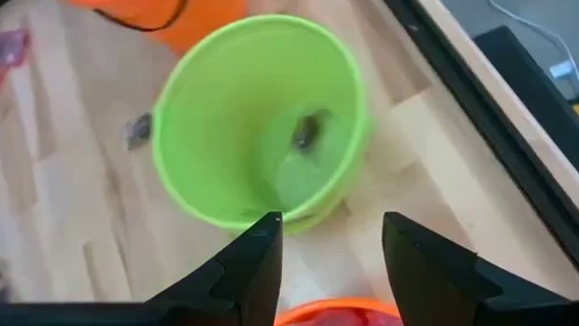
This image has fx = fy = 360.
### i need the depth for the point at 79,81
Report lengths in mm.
Around 461 mm.

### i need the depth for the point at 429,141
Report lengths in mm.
Around 303 mm.

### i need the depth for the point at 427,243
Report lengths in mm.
Around 81 mm.

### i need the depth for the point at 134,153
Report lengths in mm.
Around 403 mm.

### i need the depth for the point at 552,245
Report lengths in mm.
Around 253 mm.

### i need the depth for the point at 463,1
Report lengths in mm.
Around 1203 mm.

